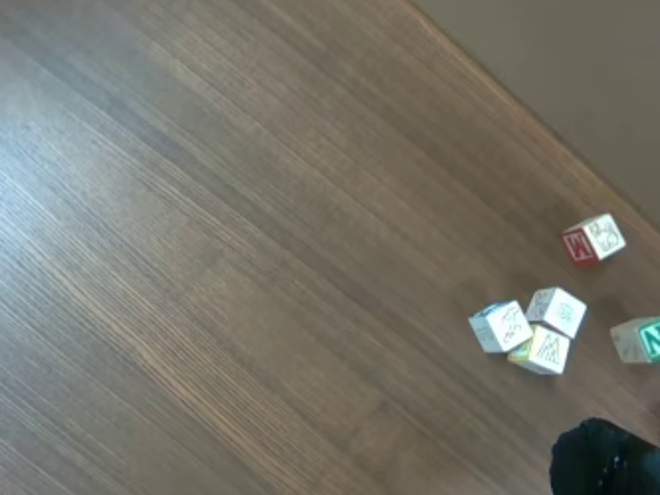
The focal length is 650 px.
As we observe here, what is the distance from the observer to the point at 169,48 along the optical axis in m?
0.500

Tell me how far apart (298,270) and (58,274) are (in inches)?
6.97

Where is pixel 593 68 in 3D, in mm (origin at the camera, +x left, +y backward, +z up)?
(-209, -534, 144)

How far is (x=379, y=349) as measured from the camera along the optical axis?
0.505 meters

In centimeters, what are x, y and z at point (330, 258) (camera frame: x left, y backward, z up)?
(0.1, -50.7, -0.8)

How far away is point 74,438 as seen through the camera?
42.6cm

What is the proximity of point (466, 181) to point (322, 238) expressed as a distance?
140mm

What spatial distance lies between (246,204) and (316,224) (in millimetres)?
57

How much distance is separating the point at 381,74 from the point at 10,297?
34.6 cm

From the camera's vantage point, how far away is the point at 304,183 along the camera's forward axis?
1.681 feet

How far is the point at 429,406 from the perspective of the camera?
50.8 cm

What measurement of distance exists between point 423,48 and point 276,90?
0.468 ft

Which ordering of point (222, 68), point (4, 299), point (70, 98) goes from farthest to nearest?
point (222, 68) > point (70, 98) > point (4, 299)

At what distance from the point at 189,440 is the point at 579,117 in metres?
0.419

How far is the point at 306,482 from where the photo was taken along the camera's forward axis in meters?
0.469

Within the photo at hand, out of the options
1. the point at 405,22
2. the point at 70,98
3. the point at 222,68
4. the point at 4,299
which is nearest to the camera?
the point at 4,299

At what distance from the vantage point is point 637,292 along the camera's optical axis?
0.589 metres

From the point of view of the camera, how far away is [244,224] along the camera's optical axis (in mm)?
491

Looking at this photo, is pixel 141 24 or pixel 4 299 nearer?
pixel 4 299

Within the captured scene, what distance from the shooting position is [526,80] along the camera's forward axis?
1.891ft

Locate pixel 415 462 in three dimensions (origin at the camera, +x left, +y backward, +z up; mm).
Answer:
(-62, -496, -161)

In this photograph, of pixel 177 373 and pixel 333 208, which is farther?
pixel 333 208

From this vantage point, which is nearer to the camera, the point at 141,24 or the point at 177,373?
the point at 177,373
